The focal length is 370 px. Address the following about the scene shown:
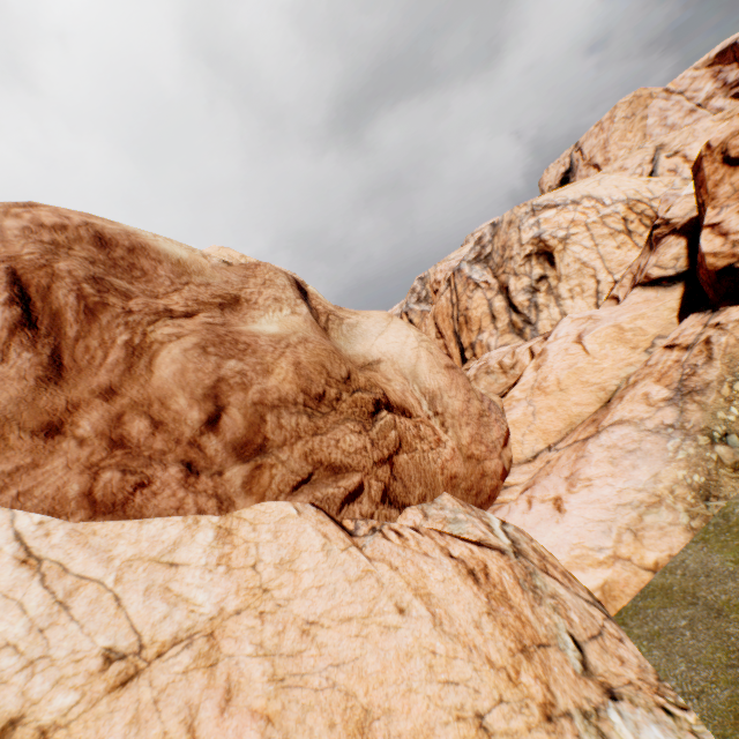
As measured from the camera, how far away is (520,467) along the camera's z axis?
43.2 feet

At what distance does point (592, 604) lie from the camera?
7277mm

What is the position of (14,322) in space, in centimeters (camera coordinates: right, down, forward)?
(-602, -79, 627)

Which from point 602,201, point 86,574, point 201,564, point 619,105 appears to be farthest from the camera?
point 619,105

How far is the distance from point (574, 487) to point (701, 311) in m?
6.92

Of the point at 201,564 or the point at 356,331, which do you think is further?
the point at 356,331

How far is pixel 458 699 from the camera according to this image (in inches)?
187

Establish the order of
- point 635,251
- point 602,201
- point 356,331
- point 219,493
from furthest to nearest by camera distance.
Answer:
1. point 602,201
2. point 635,251
3. point 356,331
4. point 219,493

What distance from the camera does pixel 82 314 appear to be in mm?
6945

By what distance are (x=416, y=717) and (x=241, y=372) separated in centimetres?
643

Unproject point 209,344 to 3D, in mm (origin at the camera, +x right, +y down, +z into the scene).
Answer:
(-3469, -539, 8016)

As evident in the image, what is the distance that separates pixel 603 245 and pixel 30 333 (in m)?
28.4

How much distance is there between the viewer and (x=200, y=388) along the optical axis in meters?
7.31

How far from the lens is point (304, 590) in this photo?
5.80m

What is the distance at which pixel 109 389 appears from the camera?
663 cm

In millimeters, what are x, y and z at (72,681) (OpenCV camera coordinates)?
(-3385, 3556, 4207)

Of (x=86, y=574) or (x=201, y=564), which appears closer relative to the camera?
(x=86, y=574)

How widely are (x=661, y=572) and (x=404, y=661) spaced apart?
6.62m

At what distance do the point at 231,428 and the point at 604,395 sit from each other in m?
12.3

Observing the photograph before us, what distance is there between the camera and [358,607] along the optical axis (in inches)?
220

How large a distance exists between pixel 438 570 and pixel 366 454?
307 centimetres

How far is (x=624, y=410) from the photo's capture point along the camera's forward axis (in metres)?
10.8

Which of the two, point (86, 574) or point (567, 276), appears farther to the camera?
point (567, 276)
